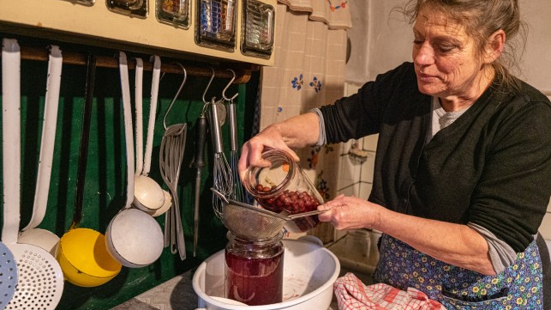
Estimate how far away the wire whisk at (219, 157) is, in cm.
108.2
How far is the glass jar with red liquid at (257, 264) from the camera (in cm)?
78.3
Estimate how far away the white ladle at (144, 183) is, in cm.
84.0
